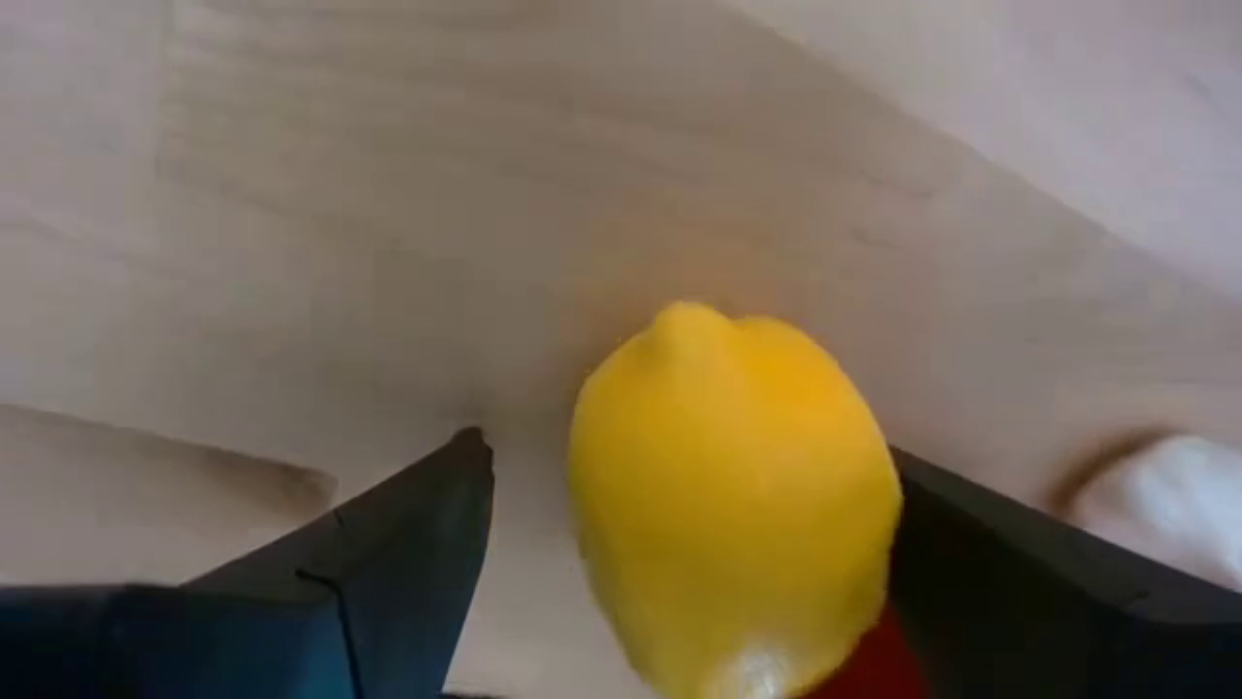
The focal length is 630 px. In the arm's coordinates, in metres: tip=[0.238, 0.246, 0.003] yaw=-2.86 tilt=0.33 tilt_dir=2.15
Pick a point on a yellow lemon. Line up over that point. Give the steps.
Yellow lemon: at (734, 494)
Going straight down, the gripper lands at: (683, 460)
Gap right in the picture ≈ 0.000 m
Gap up in the picture ≈ 0.022 m, after correcting for the viewing angle (in raw pixels, the point is below the landing spot)
Picture right, in the arm's axes = (cos(yaw), sin(yaw)) = (cos(-2.86), sin(-2.86)) = (-0.961, -0.278)
Picture up, in the arm's axes = (-sin(yaw), cos(yaw)) = (0.278, -0.961)
Move = gap right * picture right + gap up * picture up = 0.000 * (-0.961, -0.278) + 0.022 * (0.278, -0.961) = (0.006, -0.021) m
Target = tip + move = (0.238, 0.246) + (0.006, -0.021) = (0.244, 0.225) m
Distance to move = sqrt(0.006^2 + (-0.021)^2) = 0.022 m
Already lined up (within 0.02 m)? 0.022 >= 0.02, so no
